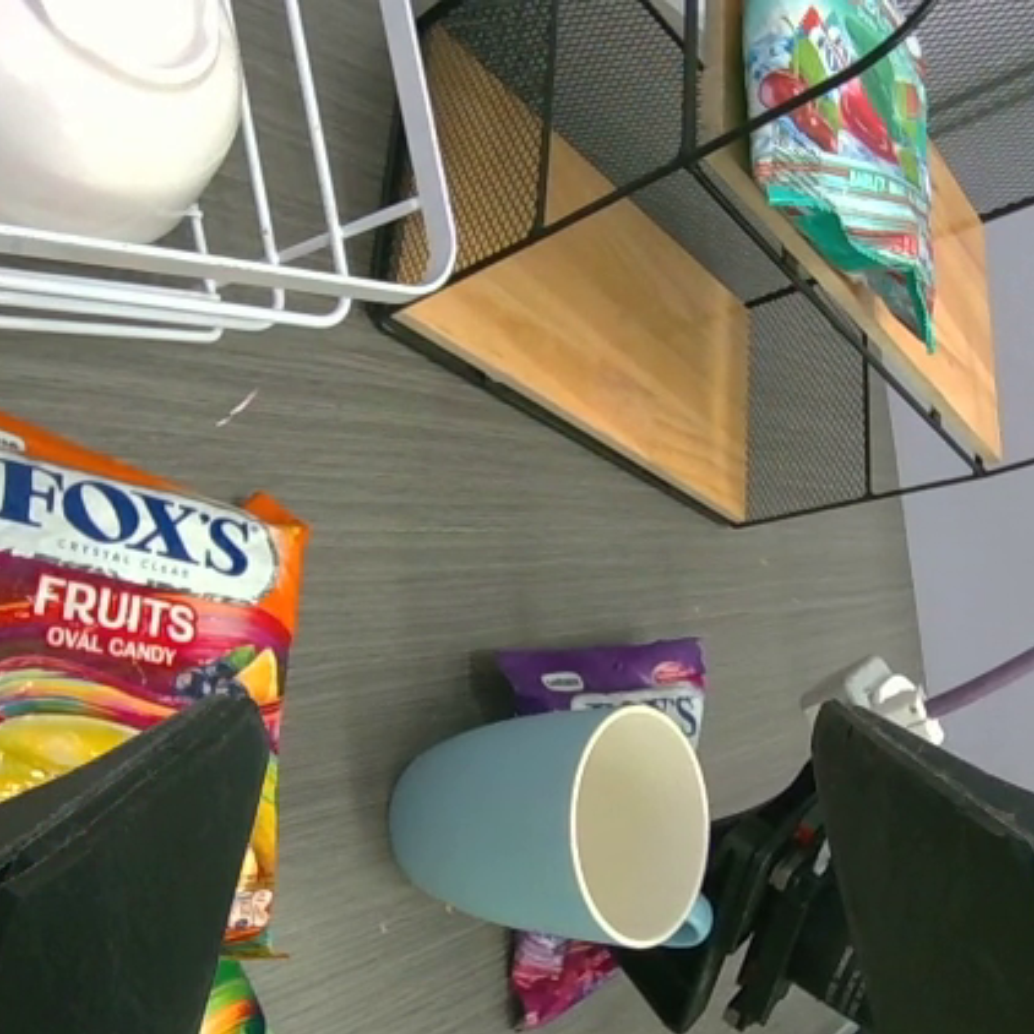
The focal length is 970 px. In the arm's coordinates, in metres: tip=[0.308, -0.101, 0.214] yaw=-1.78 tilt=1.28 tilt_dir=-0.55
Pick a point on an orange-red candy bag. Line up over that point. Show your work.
Orange-red candy bag: pixel (55, 599)
Where the gripper would land: (20, 768)
Gap right in the picture ≈ -0.011 m (measured parallel to the ground, though from here the point appears right of the landing spot)
Gap up in the picture ≈ 0.042 m
Picture right, in the arm's axes = (cos(yaw), sin(yaw)) = (cos(-1.78), sin(-1.78)) = (-0.208, -0.978)
Picture up, in the arm's axes = (-sin(yaw), cos(yaw)) = (0.978, -0.208)
Move = gap right × picture right + gap up × picture up = -0.011 × (-0.208, -0.978) + 0.042 × (0.978, -0.208) = (0.043, 0.002) m
New position = tip + move = (0.308, -0.101) + (0.043, 0.002) = (0.351, -0.099) m
Length of the move = √(0.043² + 0.002²) = 0.043 m
Lined up already (within 0.02 m)? 0.043 ≥ 0.02, so no
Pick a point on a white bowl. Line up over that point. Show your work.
White bowl: pixel (72, 116)
Where the gripper would land: (20, 768)
Gap right in the picture ≈ -0.036 m (measured parallel to the ground, though from here the point appears right of the landing spot)
Gap up in the picture ≈ 0.157 m
Picture right, in the arm's axes = (cos(yaw), sin(yaw)) = (cos(-1.78), sin(-1.78)) = (-0.208, -0.978)
Picture up, in the arm's axes = (-sin(yaw), cos(yaw)) = (0.978, -0.208)
Move = gap right × picture right + gap up × picture up = -0.036 × (-0.208, -0.978) + 0.157 × (0.978, -0.208) = (0.161, 0.003) m
New position = tip + move = (0.308, -0.101) + (0.161, 0.003) = (0.469, -0.098) m
Length of the move = √(0.161² + 0.003²) = 0.161 m
Lined up already (within 0.02 m)? 0.161 ≥ 0.02, so no
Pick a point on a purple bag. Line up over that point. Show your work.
Purple bag: pixel (557, 973)
Where the gripper would land: (20, 768)
Gap right in the picture ≈ 0.227 m
Gap up in the picture ≈ -0.077 m
Picture right, in the arm's axes = (cos(yaw), sin(yaw)) = (cos(-1.78), sin(-1.78)) = (-0.208, -0.978)
Picture up, in the arm's axes = (-sin(yaw), cos(yaw)) = (0.978, -0.208)
Move = gap right × picture right + gap up × picture up = 0.227 × (-0.208, -0.978) + (-0.077) × (0.978, -0.208) = (-0.123, -0.206) m
New position = tip + move = (0.308, -0.101) + (-0.123, -0.206) = (0.185, -0.307) m
Length of the move = √((-0.123)² + (-0.206)²) = 0.240 m
Lined up already (within 0.02 m)? 0.240 ≥ 0.02, so no
